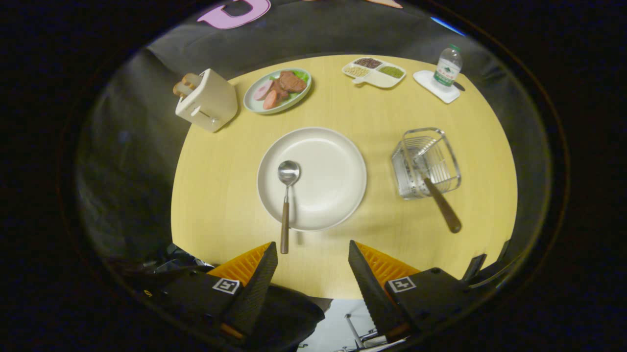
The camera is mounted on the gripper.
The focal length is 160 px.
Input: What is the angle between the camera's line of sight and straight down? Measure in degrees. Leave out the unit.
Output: 20
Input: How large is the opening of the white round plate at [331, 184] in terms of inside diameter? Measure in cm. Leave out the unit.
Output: 20
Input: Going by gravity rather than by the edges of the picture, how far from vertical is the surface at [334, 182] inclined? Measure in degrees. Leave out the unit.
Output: 87
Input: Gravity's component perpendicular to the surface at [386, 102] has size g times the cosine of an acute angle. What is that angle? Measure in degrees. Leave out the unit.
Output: 0
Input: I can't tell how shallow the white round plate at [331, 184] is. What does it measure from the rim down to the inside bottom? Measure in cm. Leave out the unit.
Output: 2
